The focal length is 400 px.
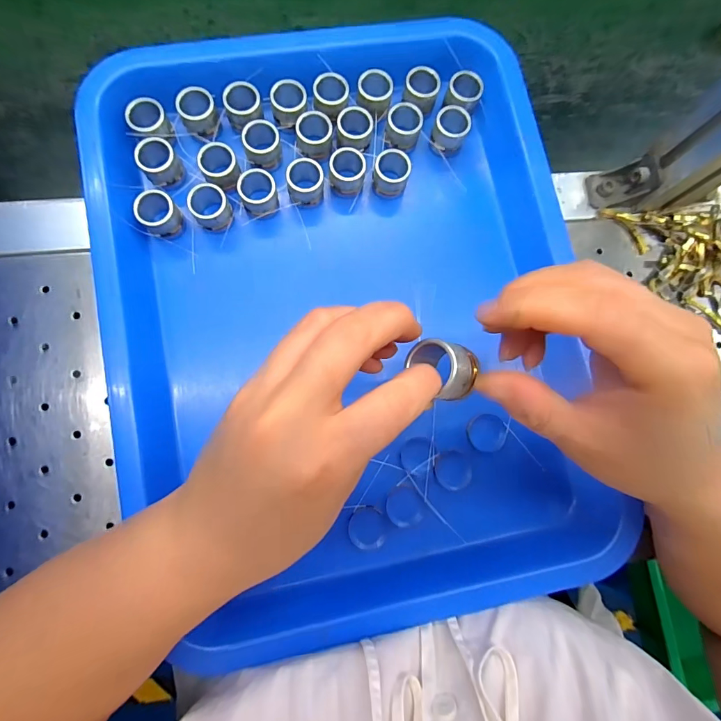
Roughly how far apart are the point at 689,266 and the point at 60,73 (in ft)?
1.638

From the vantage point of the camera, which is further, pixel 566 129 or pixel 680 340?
pixel 566 129

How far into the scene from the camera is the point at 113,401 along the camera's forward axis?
9.00 inches

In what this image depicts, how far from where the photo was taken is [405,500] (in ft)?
0.867

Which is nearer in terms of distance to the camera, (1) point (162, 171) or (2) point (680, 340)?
(2) point (680, 340)

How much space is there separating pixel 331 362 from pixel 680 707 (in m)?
0.243

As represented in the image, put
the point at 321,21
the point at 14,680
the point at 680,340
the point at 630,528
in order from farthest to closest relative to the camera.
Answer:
the point at 321,21, the point at 630,528, the point at 14,680, the point at 680,340

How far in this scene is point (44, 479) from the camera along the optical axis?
254 mm

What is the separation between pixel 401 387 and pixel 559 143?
11.45 inches

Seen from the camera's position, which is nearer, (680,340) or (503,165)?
(680,340)

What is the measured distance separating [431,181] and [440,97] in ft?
0.200

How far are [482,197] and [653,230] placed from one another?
13.6cm

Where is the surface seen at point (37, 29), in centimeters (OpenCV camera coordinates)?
(-24.9, -25.5, 30.0)

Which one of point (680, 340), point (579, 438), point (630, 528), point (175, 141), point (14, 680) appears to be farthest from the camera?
point (175, 141)

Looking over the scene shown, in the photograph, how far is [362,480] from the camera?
10.39 inches

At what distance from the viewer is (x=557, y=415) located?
153mm

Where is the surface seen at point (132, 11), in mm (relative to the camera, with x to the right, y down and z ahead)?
(-178, -273, 305)

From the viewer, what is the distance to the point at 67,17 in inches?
11.87

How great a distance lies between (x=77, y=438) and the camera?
0.257 meters

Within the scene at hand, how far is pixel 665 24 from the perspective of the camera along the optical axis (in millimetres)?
344

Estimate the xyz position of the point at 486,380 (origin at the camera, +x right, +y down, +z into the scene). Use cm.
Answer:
(4.8, 0.7, 15.2)

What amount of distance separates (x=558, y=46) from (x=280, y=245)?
0.291 metres

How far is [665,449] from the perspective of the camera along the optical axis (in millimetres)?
153
